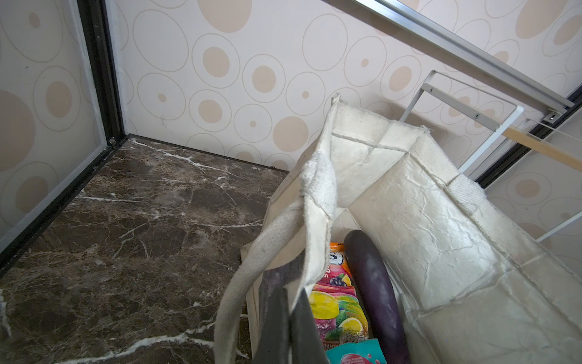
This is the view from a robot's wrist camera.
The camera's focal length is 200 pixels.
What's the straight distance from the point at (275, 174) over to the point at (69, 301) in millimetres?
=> around 444 millimetres
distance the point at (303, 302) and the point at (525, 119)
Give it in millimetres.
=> around 967 millimetres
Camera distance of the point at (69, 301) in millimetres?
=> around 253 millimetres
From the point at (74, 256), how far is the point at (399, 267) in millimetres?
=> around 459 millimetres
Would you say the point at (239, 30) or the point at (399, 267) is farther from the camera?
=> the point at (239, 30)
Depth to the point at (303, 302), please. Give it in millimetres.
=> around 80 millimetres
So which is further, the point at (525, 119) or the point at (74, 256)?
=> the point at (525, 119)
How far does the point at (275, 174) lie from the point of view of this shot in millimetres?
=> around 591 millimetres
